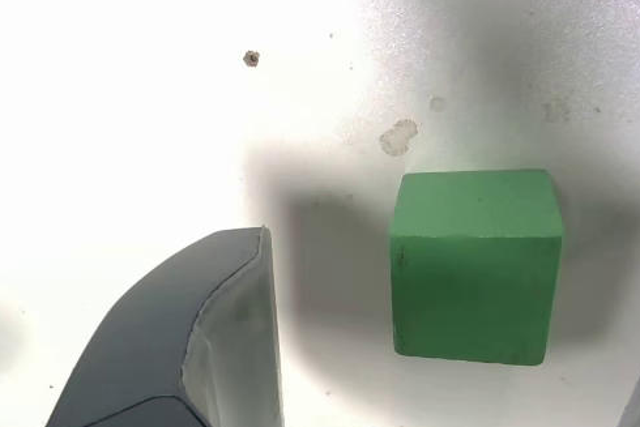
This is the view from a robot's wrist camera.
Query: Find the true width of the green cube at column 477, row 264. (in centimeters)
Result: 3.9
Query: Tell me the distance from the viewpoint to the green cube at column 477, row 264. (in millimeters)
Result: 125
